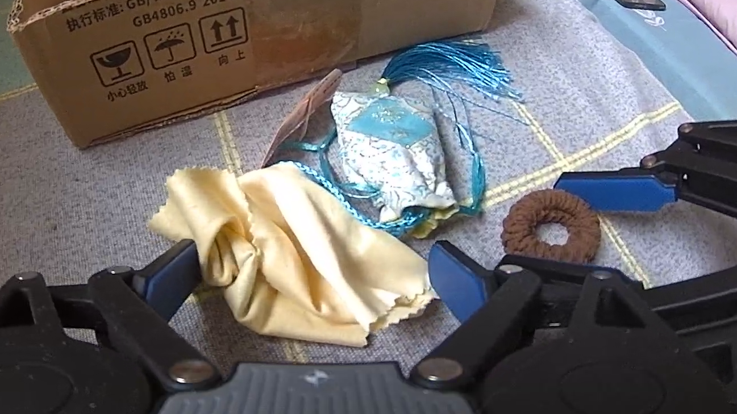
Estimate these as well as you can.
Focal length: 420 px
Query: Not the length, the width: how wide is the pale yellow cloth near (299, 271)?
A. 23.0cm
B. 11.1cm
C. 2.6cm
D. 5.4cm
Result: D
